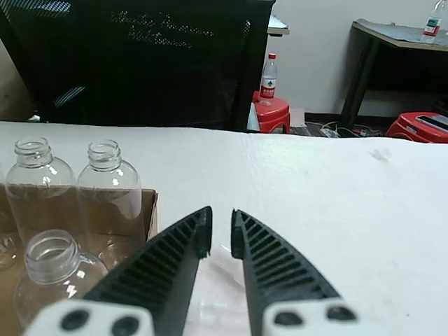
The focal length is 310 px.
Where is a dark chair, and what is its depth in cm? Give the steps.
Location: (140, 63)
Edge pixels: (15, 65), (262, 65)
Apparent span = 262 - 15 = 247 px
True span ≈ 45.7 cm
Depth = focal length · true span / apparent span = 310 · 45.7 / 247 = 57.4 cm
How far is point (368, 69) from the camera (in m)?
2.032
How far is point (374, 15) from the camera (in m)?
2.005
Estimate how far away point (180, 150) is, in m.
0.435
